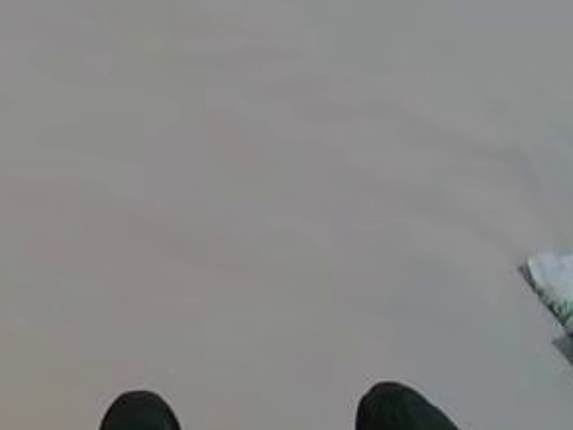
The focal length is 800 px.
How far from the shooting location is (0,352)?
228mm

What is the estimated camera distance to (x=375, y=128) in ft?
1.113

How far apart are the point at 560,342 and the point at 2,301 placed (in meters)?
0.177

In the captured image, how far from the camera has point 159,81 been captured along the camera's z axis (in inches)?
13.71

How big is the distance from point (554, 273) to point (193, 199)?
5.05 inches

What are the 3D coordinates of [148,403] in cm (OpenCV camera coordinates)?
(-1.8, 2.4, 9.9)

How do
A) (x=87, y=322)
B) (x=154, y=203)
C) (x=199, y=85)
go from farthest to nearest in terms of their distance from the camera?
(x=199, y=85) → (x=154, y=203) → (x=87, y=322)

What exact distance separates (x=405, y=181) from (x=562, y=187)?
6.2cm

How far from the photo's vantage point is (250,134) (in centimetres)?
32.6

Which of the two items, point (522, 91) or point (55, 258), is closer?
point (55, 258)

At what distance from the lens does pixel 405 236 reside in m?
0.289

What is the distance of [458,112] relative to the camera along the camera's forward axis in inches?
14.01

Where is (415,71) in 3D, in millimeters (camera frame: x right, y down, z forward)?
(58, -65, 380)

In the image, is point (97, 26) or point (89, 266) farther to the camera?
point (97, 26)

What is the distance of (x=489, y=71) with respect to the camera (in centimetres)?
38.8

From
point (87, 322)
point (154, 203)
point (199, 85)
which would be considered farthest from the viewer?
point (199, 85)

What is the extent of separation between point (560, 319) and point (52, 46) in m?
0.242

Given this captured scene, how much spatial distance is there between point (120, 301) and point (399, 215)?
0.357 ft

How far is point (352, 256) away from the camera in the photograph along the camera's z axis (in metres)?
0.278

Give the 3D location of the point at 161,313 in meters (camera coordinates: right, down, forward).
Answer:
(-0.039, 0.031, 0.248)

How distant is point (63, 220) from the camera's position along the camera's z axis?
27.4 centimetres

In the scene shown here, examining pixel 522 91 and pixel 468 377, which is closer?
pixel 468 377

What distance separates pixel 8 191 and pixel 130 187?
0.044m
